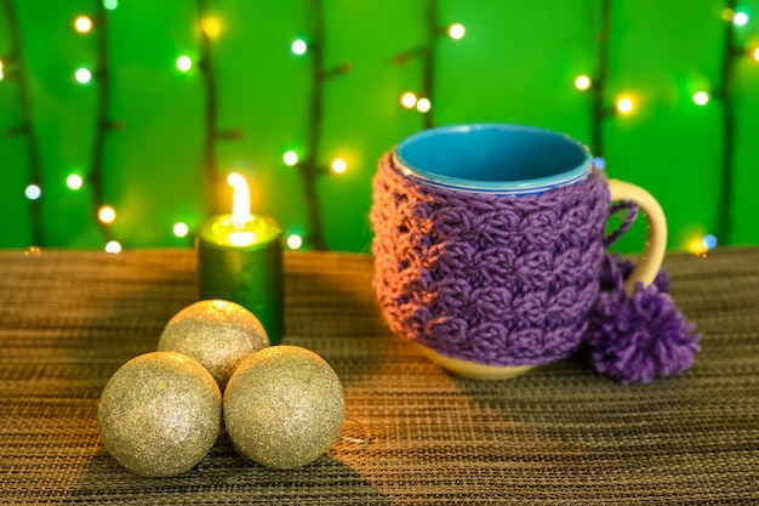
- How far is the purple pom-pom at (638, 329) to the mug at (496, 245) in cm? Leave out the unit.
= 9.1
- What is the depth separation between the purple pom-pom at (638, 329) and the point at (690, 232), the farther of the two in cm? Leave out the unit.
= 13.9
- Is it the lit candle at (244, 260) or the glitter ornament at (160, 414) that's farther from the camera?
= lit candle
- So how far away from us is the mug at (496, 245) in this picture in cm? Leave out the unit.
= 57.6
